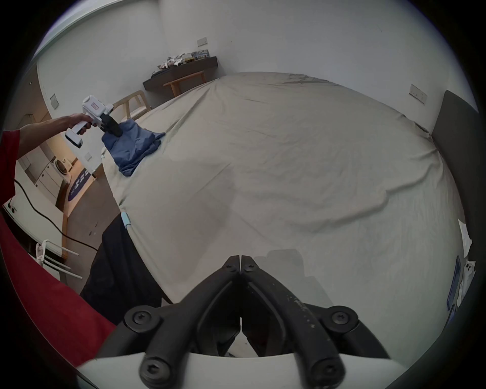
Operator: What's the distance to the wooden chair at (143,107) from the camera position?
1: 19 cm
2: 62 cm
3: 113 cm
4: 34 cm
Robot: 3
